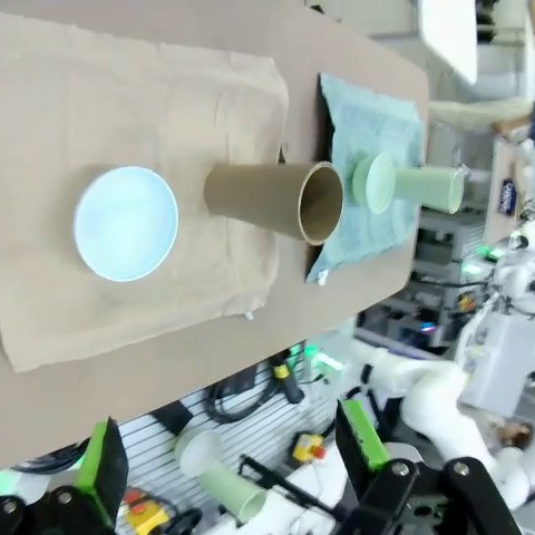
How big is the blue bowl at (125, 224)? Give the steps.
Actual size ≈ 11.5 cm
Edges: (124, 167), (124, 281)
Size in pixels = 281 − 167 = 114 px
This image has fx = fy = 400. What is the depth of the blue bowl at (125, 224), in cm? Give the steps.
Distance = focal length × actual size ÷ size in pixels = 400 × 11.5 ÷ 114 = 40.4 cm
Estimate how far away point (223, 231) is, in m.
0.544
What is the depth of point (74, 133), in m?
0.361
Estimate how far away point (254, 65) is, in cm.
51.5
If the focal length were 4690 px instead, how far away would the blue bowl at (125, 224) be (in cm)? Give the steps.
Distance = focal length × actual size ÷ size in pixels = 4690 × 11.5 ÷ 114 = 473.1 cm
